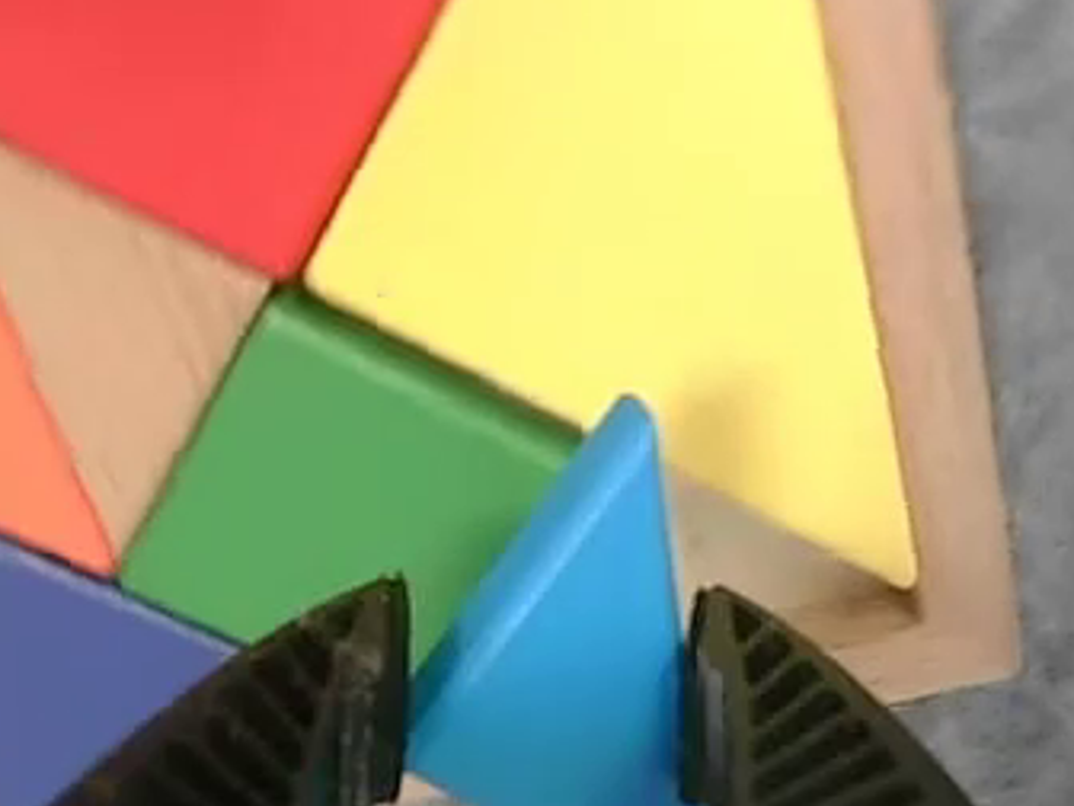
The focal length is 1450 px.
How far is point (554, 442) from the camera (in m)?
0.15
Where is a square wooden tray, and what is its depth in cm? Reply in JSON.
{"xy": [922, 305], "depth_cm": 14.5}
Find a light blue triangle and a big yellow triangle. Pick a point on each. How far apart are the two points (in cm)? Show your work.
Light blue triangle: at (564, 670), depth ≈ 11.7 cm
Big yellow triangle: at (660, 148), depth ≈ 13.4 cm
Difference across the image ≈ 4.6 cm
Depth difference = 13.4 − 11.7 = 1.7 cm
Straight-line distance = √(difference across the image² + depth difference²) = √(4.6² + 1.7²) = 4.9 cm
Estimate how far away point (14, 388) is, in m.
0.14
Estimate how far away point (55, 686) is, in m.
0.16
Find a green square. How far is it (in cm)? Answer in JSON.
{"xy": [324, 500], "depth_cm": 14.7}
